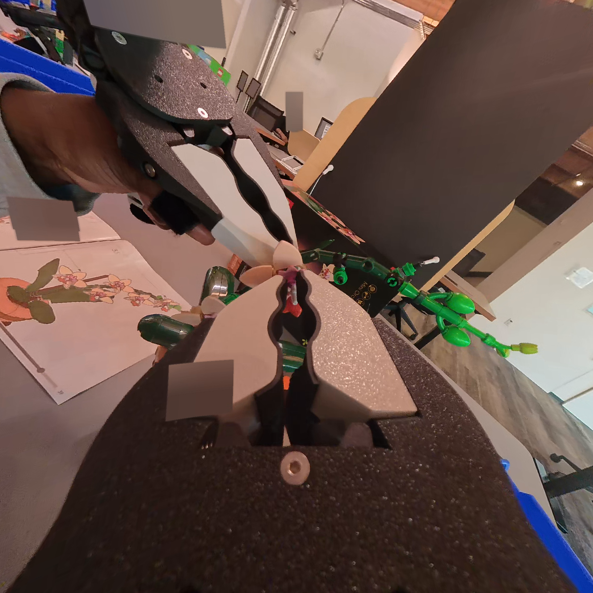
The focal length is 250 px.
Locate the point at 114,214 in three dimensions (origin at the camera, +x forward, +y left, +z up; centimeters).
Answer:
(42.1, 30.8, 13.9)

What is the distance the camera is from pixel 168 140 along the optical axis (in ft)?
0.400

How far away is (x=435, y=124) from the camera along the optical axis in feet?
1.336

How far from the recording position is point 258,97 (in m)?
3.047

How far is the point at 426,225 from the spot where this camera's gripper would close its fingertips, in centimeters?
36.0

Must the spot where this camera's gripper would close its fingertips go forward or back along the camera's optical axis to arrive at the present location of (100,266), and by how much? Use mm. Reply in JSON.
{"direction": "forward", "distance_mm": 185}

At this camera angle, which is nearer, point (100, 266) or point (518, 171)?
point (100, 266)

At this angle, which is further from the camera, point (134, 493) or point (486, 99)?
point (486, 99)

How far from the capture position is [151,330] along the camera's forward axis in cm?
15.7

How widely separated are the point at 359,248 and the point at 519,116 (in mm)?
312

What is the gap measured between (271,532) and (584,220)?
5.264m

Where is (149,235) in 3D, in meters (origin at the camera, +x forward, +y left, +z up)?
(0.428, 0.254, 0.104)

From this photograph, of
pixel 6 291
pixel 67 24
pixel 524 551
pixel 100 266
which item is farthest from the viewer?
pixel 100 266

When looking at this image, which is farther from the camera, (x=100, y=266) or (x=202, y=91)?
(x=100, y=266)

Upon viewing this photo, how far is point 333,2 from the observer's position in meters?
4.236

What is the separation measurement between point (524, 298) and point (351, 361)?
495.7cm

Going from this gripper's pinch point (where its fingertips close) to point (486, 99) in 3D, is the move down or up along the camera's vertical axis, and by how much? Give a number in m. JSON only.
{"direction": "up", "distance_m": 0.292}

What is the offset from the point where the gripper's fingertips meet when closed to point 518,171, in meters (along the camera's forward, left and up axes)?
(0.221, -0.326, 0.172)

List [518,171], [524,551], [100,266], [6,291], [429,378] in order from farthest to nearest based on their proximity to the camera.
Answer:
[518,171] > [100,266] > [6,291] > [429,378] > [524,551]

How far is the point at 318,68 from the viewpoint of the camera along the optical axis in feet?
15.052

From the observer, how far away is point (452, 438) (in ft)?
0.191

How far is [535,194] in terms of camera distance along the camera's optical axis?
4.723 m

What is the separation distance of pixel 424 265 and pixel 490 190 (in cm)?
14.2

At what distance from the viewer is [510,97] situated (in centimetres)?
37.0

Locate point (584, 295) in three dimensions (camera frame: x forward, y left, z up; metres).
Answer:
(3.381, -3.914, 0.010)

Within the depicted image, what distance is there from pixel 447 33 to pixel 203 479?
643mm

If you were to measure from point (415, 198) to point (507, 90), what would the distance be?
0.621ft
